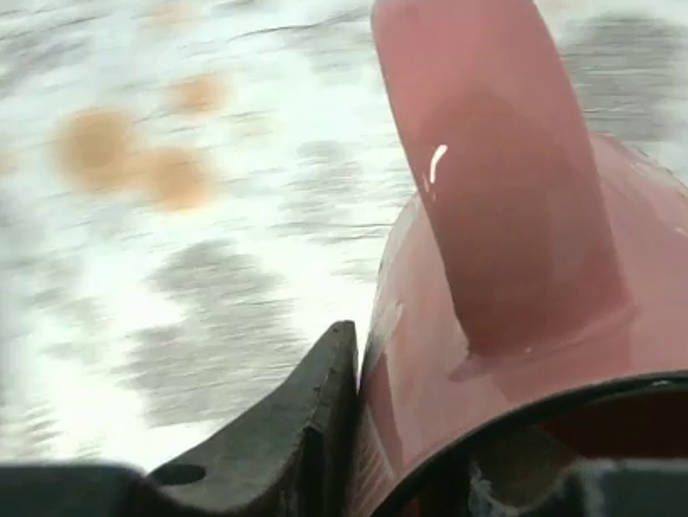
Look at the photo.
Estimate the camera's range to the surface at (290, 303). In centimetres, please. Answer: Depth: 32 cm.
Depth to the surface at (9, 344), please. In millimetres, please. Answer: That's 353 mm.
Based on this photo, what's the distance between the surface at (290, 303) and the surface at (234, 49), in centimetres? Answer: 11 cm or so.
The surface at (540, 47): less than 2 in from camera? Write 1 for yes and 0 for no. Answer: 0
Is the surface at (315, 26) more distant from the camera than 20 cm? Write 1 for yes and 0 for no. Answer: 1
